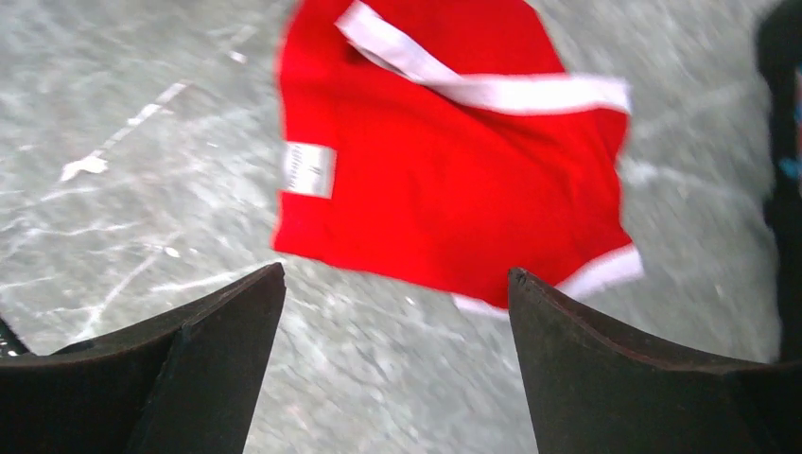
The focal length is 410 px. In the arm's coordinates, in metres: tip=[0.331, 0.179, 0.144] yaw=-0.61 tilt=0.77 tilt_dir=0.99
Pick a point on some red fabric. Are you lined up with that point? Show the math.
Red fabric: at (477, 193)
Where the gripper would land if lowered vertically: (404, 235)
Offset right in the image ≈ 0.047 m
Offset up in the image ≈ 0.028 m
Image right, in the arm's axes = (cos(yaw), sin(yaw)) = (cos(-0.61), sin(-0.61)) = (0.820, -0.573)
Image up, in the arm's axes = (-sin(yaw), cos(yaw)) = (0.573, 0.820)
Move = offset right × image right + offset up × image up = 0.047 × (0.820, -0.573) + 0.028 × (0.573, 0.820) = (0.055, -0.004) m
New position = tip + move = (0.331, 0.179) + (0.055, -0.004) = (0.386, 0.175) m
Length of the move = √(0.055² + (-0.004)²) = 0.055 m
Lined up (within 0.02 m)? 0.055 ≥ 0.02, so no
